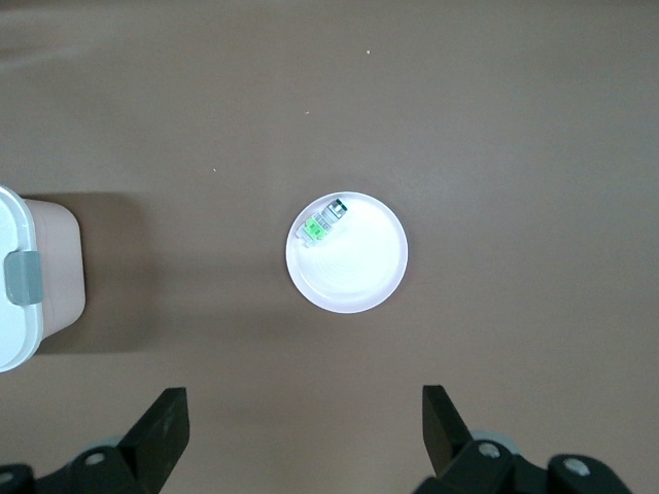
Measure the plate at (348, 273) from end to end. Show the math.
Physical size ≈ 18.6 cm
Edge pixels: (347, 191), (347, 313)
Size in pixels = 313 − 191 = 122 px
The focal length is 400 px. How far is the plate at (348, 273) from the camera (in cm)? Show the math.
Distance = focal length × physical size ÷ size in pixels = 400 × 18.6 ÷ 122 = 61.0 cm
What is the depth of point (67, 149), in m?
0.62
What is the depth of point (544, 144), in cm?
60.1
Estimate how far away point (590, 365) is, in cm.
62.5
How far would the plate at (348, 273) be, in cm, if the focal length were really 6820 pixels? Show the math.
Distance = focal length × physical size ÷ size in pixels = 6820 × 18.6 ÷ 122 = 1039.8 cm
